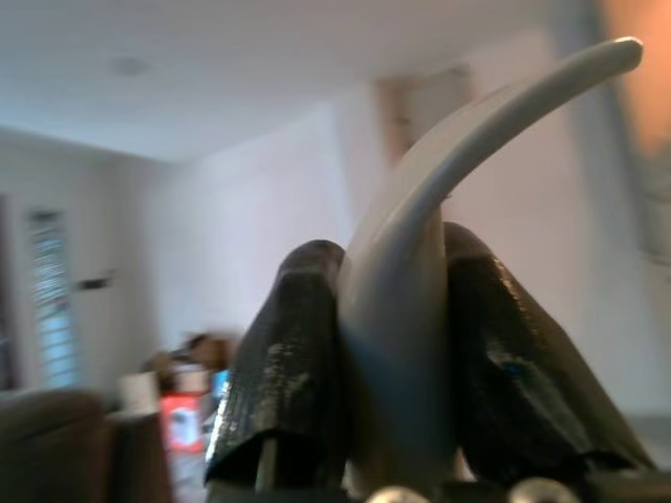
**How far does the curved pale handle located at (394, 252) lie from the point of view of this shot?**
Looks like 6.3 centimeters.

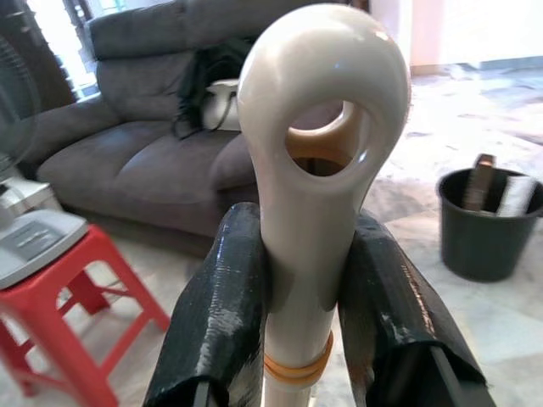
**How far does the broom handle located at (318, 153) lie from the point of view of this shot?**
Looks like 7.1 centimeters.

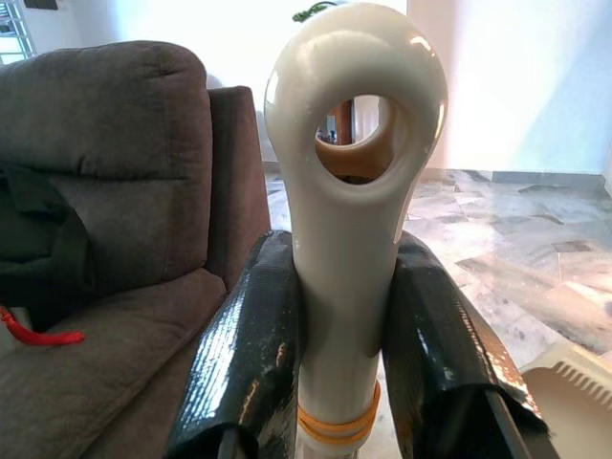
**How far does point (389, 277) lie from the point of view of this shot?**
Looks like 7.5 centimeters.

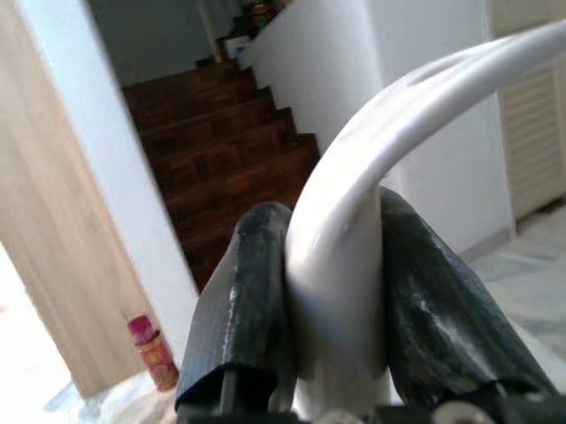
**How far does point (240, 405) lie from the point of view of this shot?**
Looks like 8.7 centimeters.

